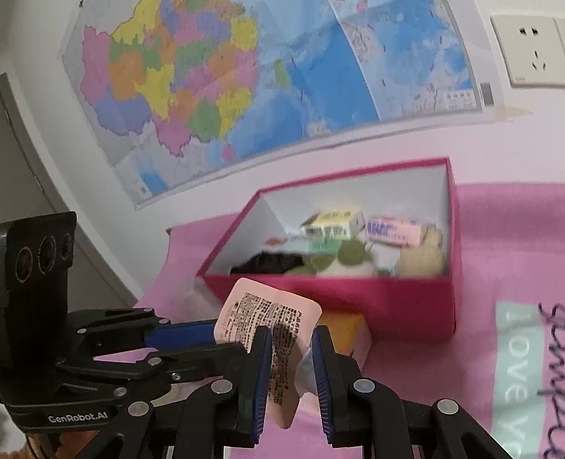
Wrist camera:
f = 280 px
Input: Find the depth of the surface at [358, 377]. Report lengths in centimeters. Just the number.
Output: 7.9
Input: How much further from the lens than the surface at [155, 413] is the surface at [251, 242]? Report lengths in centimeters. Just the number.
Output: 34.1
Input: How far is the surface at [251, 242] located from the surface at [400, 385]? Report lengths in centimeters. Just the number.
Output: 28.0
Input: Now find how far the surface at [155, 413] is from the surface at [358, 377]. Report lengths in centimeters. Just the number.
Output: 6.6
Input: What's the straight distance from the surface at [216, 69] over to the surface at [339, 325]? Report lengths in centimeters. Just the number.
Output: 40.1
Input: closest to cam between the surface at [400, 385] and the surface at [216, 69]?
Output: surface at [400, 385]
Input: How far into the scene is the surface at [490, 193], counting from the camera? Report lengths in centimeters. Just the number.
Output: 26.6
